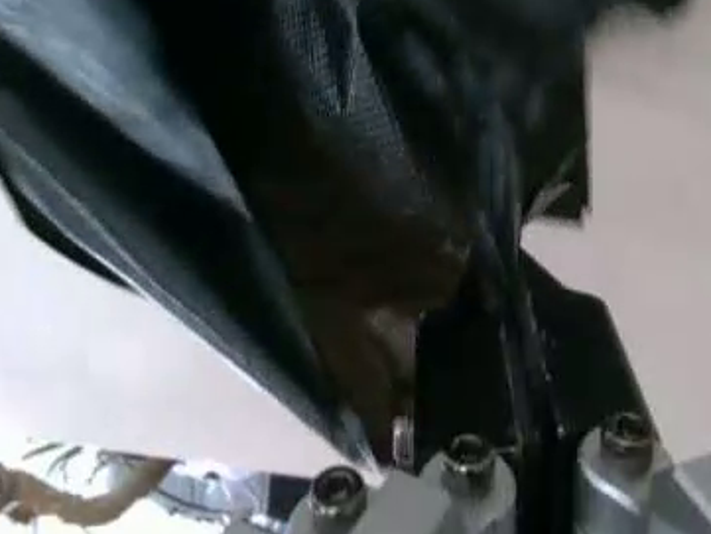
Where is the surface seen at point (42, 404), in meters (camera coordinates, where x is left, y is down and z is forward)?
(0.296, 0.099, 0.643)

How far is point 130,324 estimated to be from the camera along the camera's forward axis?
56.7 centimetres

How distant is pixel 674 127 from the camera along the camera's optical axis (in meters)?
0.389

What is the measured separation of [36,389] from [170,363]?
0.141m

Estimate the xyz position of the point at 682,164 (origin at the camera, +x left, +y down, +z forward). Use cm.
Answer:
(-22.0, -5.2, 40.7)

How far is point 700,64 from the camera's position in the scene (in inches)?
14.21

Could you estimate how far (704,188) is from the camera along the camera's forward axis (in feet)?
1.362

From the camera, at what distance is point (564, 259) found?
0.471 meters

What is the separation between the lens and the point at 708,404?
1.865 ft

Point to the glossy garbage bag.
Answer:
(258, 60)

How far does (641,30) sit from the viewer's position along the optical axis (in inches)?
13.86

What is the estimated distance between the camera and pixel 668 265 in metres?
0.464

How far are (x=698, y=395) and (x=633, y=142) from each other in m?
0.257
